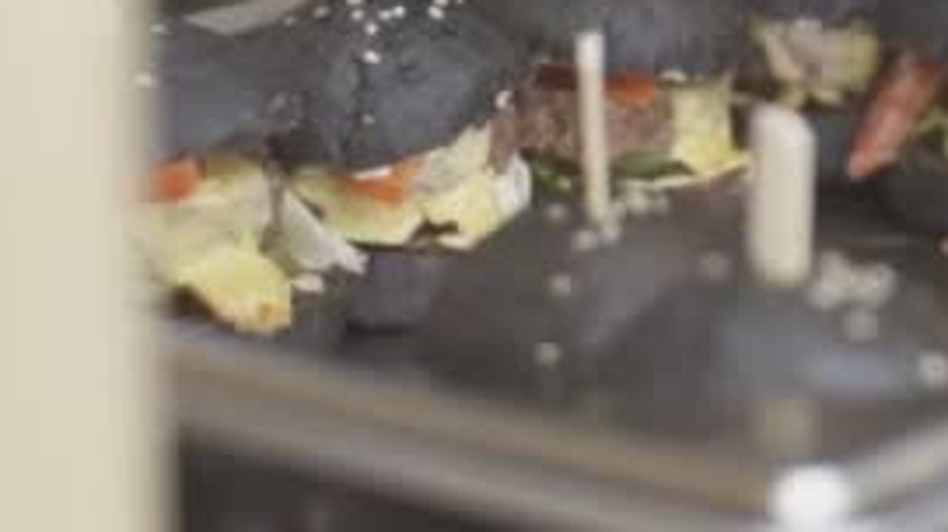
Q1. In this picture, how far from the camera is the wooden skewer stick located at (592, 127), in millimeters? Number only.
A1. 994

